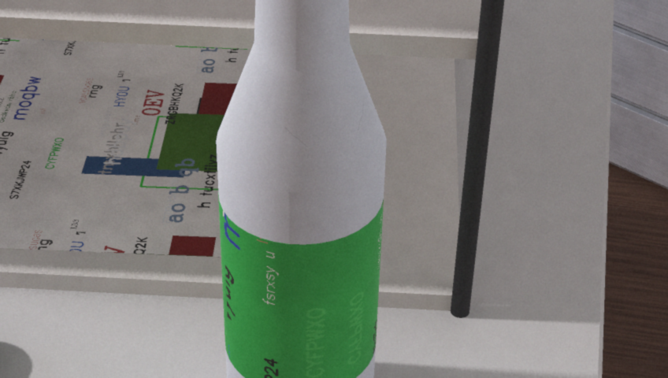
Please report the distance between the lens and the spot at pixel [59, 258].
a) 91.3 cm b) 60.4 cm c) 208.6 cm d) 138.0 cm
b
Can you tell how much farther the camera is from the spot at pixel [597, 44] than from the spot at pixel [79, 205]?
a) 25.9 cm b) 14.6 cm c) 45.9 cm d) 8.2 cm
b
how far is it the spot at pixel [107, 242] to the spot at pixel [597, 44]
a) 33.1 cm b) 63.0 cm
a
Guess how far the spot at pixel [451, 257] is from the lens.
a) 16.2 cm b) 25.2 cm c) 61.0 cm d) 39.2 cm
c
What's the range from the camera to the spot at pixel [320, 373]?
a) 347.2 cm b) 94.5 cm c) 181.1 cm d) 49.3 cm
d
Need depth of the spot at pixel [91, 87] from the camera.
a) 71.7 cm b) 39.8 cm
a
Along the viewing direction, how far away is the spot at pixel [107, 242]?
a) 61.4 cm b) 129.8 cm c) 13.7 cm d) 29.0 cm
a
